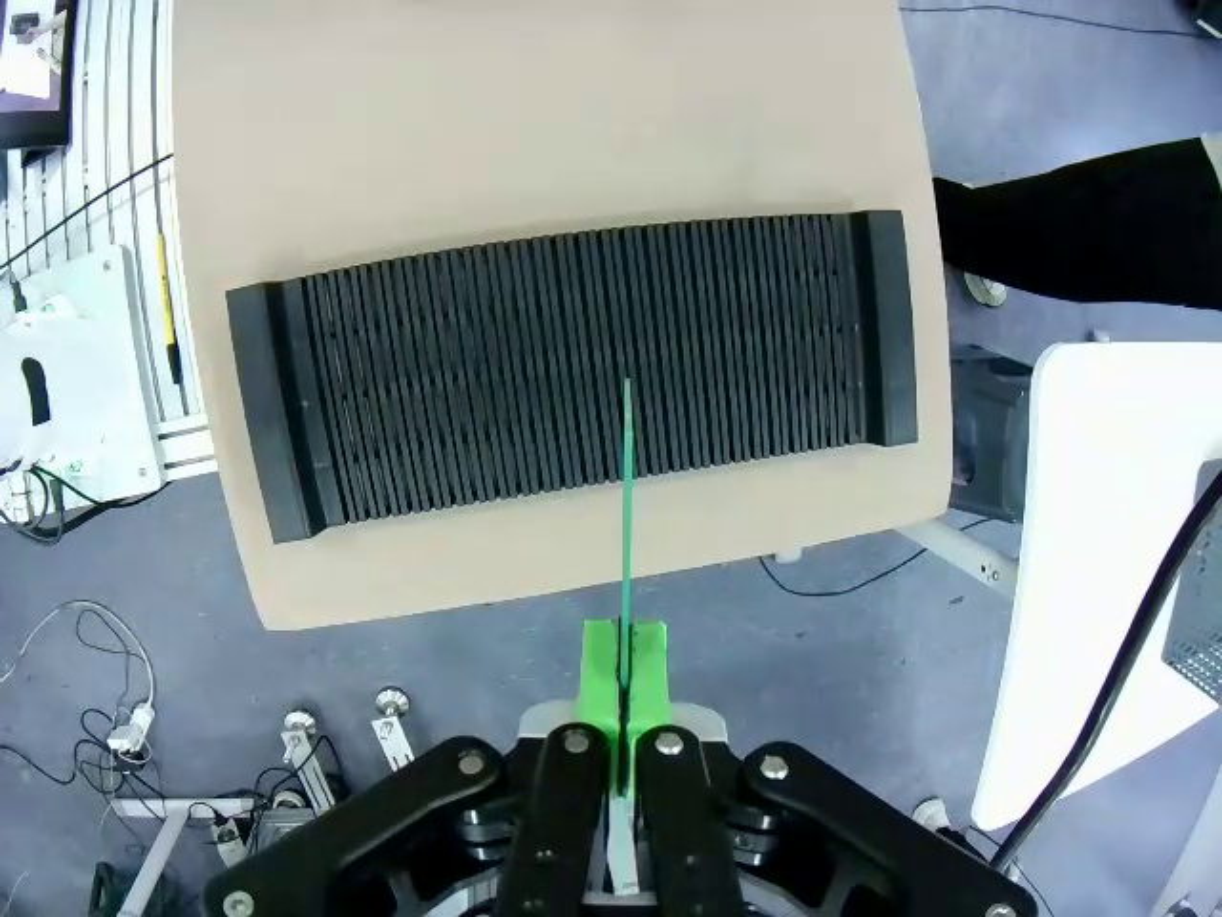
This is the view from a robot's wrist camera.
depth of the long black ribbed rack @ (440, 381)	456 millimetres
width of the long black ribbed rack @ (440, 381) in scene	177 millimetres
